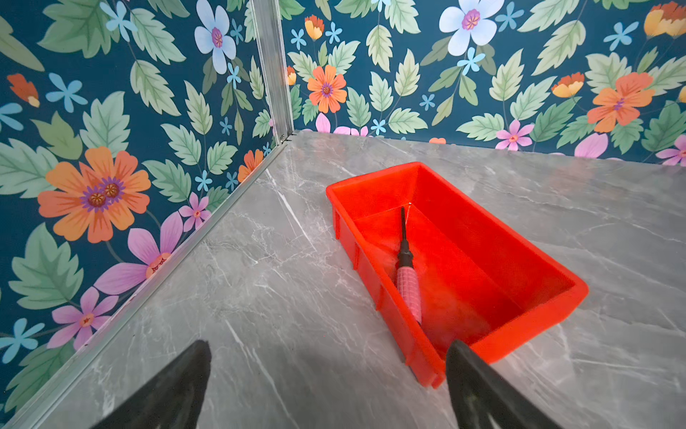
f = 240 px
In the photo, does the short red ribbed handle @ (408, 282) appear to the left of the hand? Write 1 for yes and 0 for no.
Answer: 0
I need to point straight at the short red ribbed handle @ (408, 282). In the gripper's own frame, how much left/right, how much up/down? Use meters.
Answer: 0.074 meters right, then 0.061 meters down.
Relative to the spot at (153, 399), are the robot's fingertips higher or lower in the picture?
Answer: Higher.
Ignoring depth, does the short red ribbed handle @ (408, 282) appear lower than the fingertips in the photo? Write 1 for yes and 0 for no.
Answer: 0.
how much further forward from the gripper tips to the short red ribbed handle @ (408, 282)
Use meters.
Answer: 0.108 meters.
